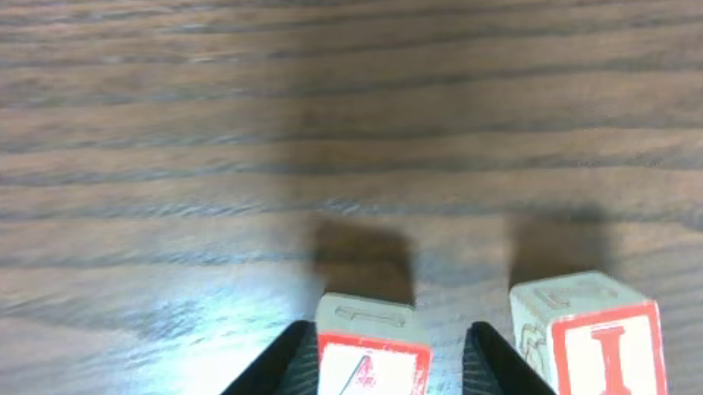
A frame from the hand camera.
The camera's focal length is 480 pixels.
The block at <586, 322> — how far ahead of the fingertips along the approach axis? 0.02m
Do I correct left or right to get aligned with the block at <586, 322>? right
